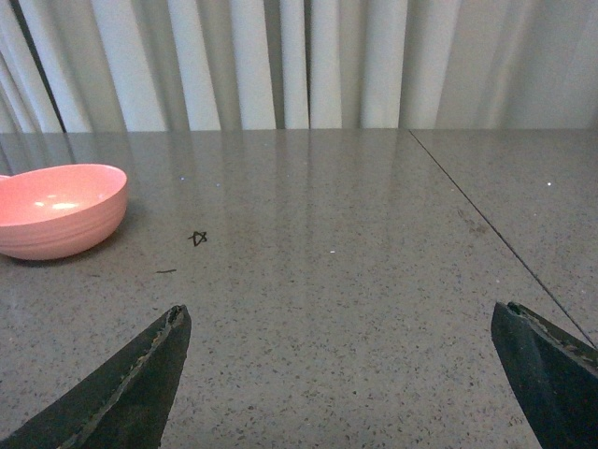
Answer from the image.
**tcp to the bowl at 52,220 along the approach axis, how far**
18.2 cm

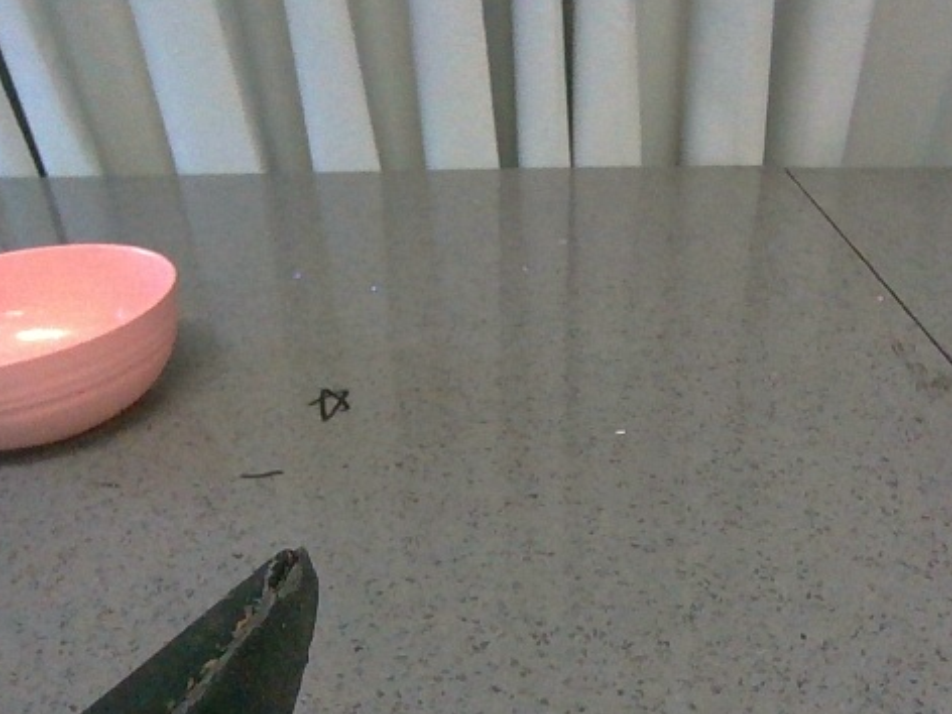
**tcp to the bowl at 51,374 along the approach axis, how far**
18.9 cm

